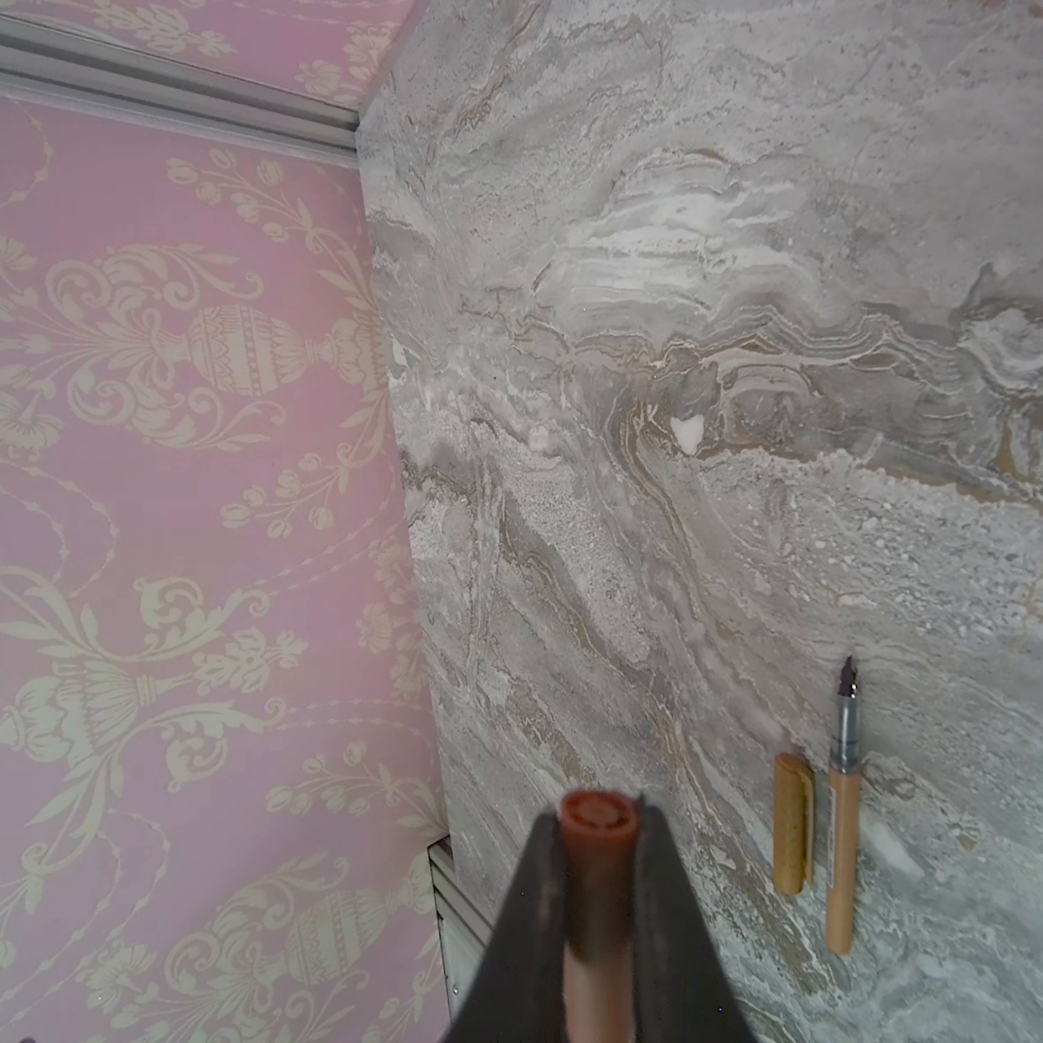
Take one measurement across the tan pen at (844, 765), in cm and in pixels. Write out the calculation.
Real size ≈ 12.1 cm
Edge pixels: (842, 954), (846, 661)
Size in pixels = √((846 - 842)² + (954 - 661)²) = 293 px
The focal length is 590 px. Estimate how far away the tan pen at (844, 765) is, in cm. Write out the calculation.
Distance = focal length × real size / size in pixels = 590 × 12.1 / 293 = 24.4 cm
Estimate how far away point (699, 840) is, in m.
0.32
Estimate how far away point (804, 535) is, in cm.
24.3
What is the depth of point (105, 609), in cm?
49.3
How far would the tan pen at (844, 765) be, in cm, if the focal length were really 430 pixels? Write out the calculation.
Distance = focal length × real size / size in pixels = 430 × 12.1 / 293 = 17.8 cm
